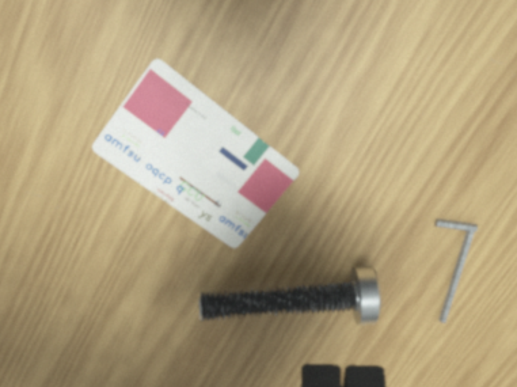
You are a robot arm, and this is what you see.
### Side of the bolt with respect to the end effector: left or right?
left

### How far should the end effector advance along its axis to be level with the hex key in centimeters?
13.0 cm

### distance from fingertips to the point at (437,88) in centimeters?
17.3 cm

